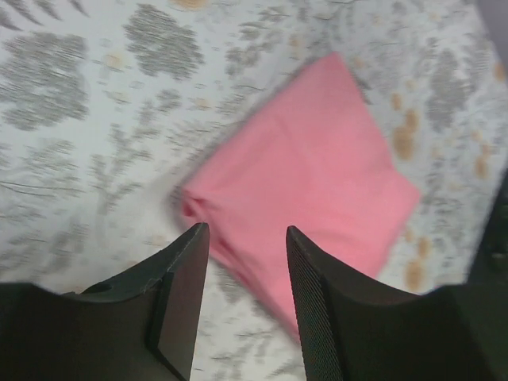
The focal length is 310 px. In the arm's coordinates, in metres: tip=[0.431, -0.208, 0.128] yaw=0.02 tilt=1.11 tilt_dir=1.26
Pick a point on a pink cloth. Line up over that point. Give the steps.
Pink cloth: at (307, 166)
Spot straight below the gripper: (169, 231)
Offset right in the picture ≈ 0.122 m
Offset up in the picture ≈ 0.063 m
Picture right, in the arm's axes = (cos(yaw), sin(yaw)) = (cos(0.02), sin(0.02)) = (1.000, 0.020)
Picture up, in the arm's axes = (-sin(yaw), cos(yaw)) = (-0.020, 1.000)
Move = offset right × picture right + offset up × picture up = 0.122 × (1.000, 0.020) + 0.063 × (-0.020, 1.000) = (0.121, 0.065) m
New position = tip + move = (0.431, -0.208) + (0.121, 0.065) = (0.552, -0.143) m
Distance to move = √(0.121² + 0.065²) = 0.137 m
Lined up before the move (within 0.02 m)? 0.137 ≥ 0.02, so no
